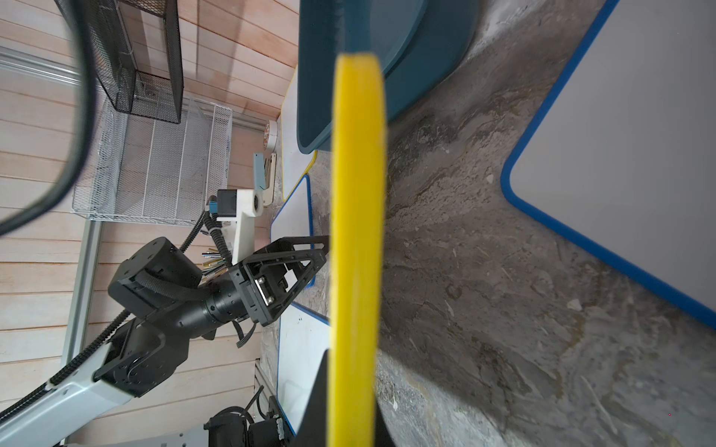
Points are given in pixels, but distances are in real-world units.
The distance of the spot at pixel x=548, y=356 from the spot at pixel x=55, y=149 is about 980 mm.
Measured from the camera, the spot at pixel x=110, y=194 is 586 mm away.
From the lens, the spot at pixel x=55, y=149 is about 613 mm away.
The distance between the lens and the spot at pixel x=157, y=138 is 650 mm.
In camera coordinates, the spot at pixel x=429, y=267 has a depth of 227 mm.
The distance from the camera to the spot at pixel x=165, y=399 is 664 mm.
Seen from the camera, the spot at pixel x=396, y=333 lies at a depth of 258 mm.
